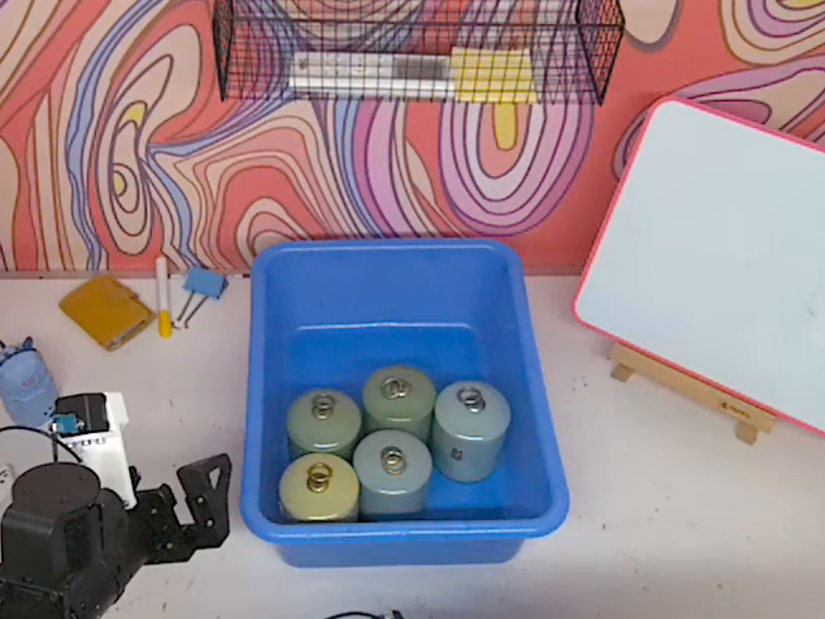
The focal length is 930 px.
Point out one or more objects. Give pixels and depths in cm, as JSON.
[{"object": "blue-grey tea canister", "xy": [392, 468], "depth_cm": 92.7}, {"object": "pink framed whiteboard", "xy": [807, 306], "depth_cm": 97.4}, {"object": "yellow sticky note pad", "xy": [110, 314], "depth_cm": 117.5}, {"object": "small blue clip", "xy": [201, 282], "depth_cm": 121.4}, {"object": "wooden whiteboard stand", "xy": [626, 363], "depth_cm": 108.0}, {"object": "blue plastic basket", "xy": [322, 315], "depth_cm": 114.8}]
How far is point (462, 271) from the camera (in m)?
1.087
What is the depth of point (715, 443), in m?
1.058
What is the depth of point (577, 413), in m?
1.109
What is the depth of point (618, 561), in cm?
96.1
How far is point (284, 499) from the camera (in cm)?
91.7
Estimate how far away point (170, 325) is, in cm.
117.0
